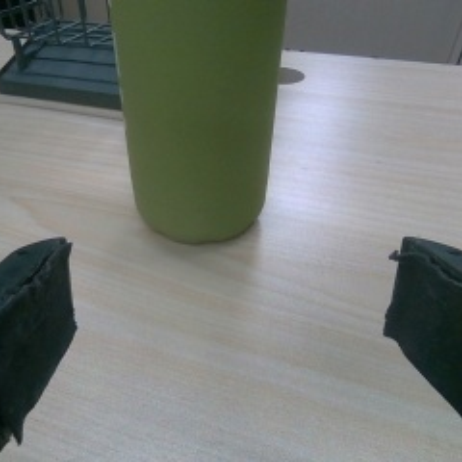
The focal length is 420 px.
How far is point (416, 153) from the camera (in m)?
0.281
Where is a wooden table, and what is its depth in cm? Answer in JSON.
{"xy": [380, 145], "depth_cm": 29.0}
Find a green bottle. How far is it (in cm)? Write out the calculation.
Location: (199, 116)
Edge pixels: (126, 122), (272, 122)
Size in pixels = 272 - 126 = 146 px
True size: about 6.3 cm
Depth = focal length * true size / size in pixels = 420 * 6.3 / 146 = 18.1 cm
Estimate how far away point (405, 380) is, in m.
0.151
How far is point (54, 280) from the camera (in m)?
0.087
